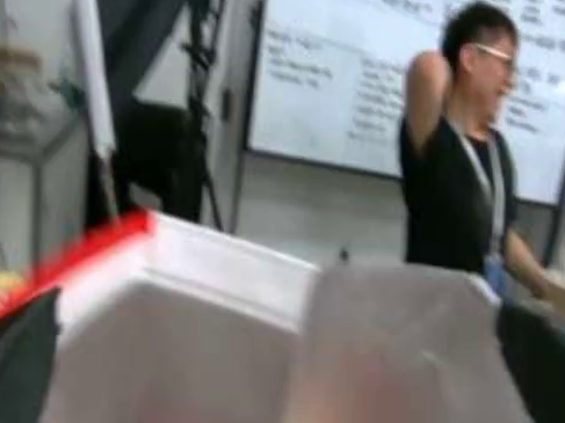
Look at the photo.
Query: Estimate the distance from the camera to the spot at pixel (261, 136). Give it in feet. No need to be exact.
Result: ~8ft
Query: In terms of distance from the camera, by what margin does the spot at pixel (339, 192) exceed the spot at pixel (294, 315) in feet? No need to be exact.
Result: ~8ft
Query: As seen in the photo, which lies farther from the camera: the spot at pixel (312, 112) or the spot at pixel (550, 212)?
Result: The spot at pixel (550, 212)
Query: What's the depth of the spot at pixel (125, 300) in this frame in feet? No need to be exact.
Result: ~1ft
